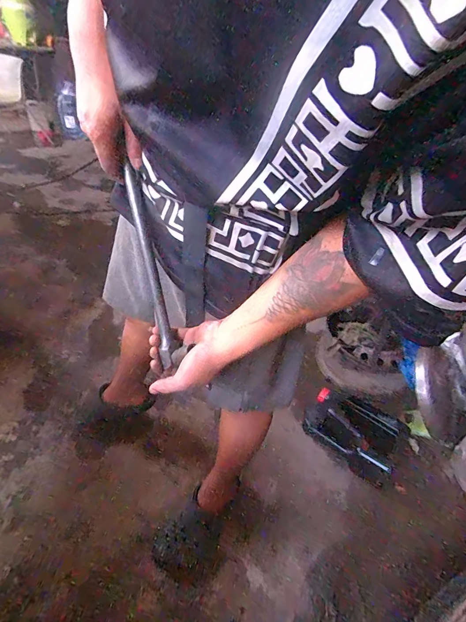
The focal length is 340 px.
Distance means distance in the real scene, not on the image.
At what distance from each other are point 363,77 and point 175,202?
268mm

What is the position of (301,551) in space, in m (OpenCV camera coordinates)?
(0.166, 0.584, 0.838)

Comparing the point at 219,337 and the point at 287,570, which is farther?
the point at 287,570

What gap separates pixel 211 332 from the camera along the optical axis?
0.435 m

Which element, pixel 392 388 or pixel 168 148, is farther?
pixel 392 388

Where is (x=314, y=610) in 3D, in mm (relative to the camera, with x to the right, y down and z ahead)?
(176, 643, 739)

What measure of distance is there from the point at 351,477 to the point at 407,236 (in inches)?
35.31

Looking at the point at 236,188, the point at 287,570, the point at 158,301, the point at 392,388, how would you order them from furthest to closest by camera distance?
the point at 392,388 > the point at 287,570 > the point at 158,301 > the point at 236,188

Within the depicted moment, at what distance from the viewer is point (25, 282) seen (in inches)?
67.31

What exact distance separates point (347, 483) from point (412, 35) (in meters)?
1.035

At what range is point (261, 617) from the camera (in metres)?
0.730

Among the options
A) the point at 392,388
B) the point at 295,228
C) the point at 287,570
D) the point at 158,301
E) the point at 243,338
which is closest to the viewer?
the point at 295,228

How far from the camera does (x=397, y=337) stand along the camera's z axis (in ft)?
3.769

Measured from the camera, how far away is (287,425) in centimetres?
106.5

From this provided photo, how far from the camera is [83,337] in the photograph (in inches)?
51.87

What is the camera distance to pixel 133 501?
86.2 cm

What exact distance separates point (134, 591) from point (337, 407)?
718 mm

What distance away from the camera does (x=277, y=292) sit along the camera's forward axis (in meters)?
0.375

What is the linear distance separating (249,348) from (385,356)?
2.991ft

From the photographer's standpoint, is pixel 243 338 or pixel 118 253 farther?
pixel 118 253

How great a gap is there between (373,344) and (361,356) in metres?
0.058

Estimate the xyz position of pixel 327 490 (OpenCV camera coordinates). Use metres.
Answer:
(0.259, 0.493, 0.947)

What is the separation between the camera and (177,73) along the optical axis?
0.252m
